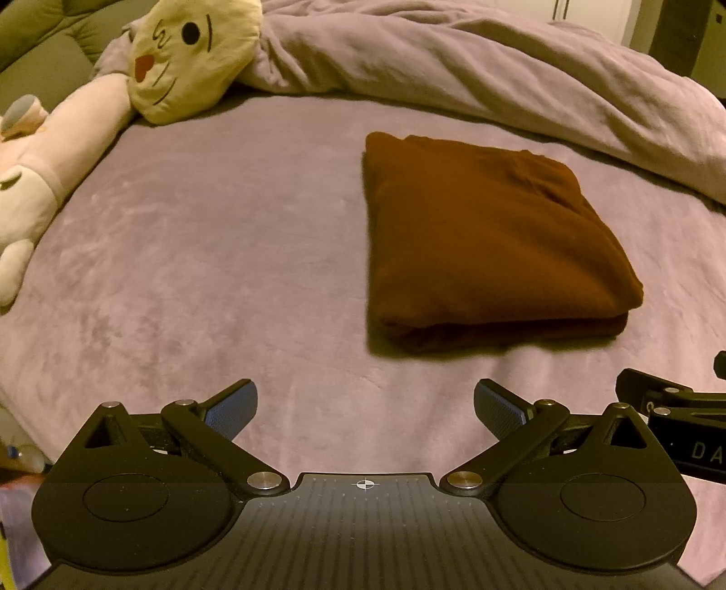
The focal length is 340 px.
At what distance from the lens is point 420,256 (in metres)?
0.23

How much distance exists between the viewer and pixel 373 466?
0.658 feet

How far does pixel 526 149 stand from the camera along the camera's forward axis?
0.36m

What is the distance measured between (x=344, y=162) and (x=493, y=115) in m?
0.24

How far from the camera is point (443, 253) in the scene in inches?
8.82

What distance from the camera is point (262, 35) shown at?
42.5 centimetres

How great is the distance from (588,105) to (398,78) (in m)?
0.29

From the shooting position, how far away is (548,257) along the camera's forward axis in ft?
0.74

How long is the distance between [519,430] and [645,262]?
356mm

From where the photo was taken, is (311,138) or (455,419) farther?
(311,138)

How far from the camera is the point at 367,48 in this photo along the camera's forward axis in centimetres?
40.6

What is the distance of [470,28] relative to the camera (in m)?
0.40

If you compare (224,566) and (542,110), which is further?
(542,110)

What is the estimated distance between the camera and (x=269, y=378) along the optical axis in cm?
23.2

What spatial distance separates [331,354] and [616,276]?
227mm

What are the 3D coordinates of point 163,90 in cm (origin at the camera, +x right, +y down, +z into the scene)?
(-33.6, -34.8, 41.2)

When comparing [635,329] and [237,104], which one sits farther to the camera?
[237,104]

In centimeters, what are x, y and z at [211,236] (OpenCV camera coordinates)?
(-15.1, -6.2, 30.7)

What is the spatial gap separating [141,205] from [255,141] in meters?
0.17

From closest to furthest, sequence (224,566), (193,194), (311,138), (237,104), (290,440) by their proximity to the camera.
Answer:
(224,566) → (290,440) → (193,194) → (311,138) → (237,104)

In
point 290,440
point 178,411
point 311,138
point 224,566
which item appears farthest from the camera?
point 311,138

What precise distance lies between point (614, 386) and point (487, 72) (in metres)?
0.43

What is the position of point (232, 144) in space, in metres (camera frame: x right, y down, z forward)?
(-0.179, -0.209, 0.400)
